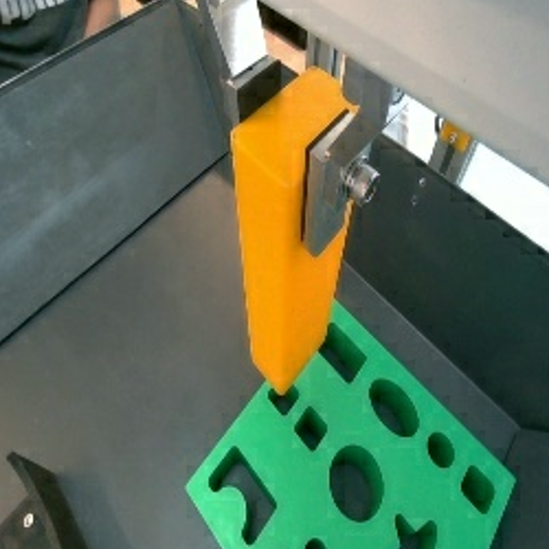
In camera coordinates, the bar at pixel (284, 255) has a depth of 13.9 centimetres.
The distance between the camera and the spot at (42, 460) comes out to 39.1 centimetres.
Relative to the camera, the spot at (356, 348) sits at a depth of 40.2 centimetres.
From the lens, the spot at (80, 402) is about 42.0 centimetres away.
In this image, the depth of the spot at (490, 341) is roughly 39.2 centimetres.
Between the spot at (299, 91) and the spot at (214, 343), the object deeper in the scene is the spot at (214, 343).
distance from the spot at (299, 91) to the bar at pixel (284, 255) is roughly 4.9 centimetres
